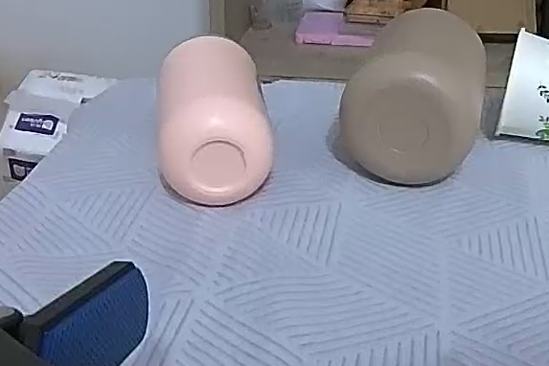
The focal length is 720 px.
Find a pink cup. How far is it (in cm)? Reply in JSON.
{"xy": [212, 134], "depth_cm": 33.8}
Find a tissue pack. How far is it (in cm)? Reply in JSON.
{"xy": [39, 120], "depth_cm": 92.5}
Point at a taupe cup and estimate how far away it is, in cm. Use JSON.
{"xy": [413, 110], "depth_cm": 36.6}
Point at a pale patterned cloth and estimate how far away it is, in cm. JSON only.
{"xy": [360, 278], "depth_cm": 31.2}
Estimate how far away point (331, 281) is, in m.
0.308
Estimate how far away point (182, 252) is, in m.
0.316
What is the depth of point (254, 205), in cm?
35.8
